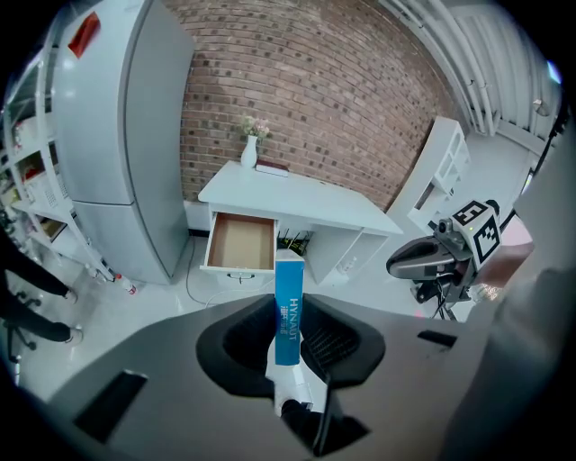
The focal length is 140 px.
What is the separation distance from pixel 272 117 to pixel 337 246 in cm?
112.5

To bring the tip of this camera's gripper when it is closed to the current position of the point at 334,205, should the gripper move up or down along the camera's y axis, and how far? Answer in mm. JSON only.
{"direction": "up", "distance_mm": 202}

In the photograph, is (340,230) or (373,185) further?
(373,185)

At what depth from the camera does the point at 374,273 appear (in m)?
1.69

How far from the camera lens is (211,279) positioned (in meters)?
1.03

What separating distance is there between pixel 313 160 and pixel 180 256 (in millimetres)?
1502

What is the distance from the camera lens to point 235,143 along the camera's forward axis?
2.969 ft

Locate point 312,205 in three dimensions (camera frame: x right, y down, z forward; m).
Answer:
(0.131, -0.127, 0.715)

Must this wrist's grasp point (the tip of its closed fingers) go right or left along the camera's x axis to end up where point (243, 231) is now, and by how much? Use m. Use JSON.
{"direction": "left", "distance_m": 0.261}

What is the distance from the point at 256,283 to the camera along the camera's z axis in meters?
1.08

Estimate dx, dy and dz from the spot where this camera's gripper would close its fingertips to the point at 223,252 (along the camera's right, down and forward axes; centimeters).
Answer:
(-34.4, 6.7, 55.5)

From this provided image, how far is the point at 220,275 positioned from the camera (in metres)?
0.93

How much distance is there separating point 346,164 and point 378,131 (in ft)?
1.55

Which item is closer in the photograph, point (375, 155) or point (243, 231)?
point (243, 231)

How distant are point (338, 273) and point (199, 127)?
1.83 meters

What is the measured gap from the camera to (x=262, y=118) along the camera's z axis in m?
0.83

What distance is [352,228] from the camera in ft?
2.58

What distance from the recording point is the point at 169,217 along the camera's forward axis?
0.82 metres

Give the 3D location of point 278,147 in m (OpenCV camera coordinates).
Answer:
(-0.078, -0.655, 0.987)

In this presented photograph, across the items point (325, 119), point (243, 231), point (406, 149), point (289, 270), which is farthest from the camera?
point (406, 149)

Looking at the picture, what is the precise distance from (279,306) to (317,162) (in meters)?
1.25

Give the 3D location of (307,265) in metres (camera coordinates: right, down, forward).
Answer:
(0.210, 0.396, 1.470)

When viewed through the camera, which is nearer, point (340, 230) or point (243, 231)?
point (243, 231)

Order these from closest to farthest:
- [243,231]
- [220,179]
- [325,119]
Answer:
1. [220,179]
2. [243,231]
3. [325,119]

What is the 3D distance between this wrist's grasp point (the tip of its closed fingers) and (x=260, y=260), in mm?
624

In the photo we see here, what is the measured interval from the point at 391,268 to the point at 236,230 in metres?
0.72

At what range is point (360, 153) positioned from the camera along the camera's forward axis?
1.13 meters
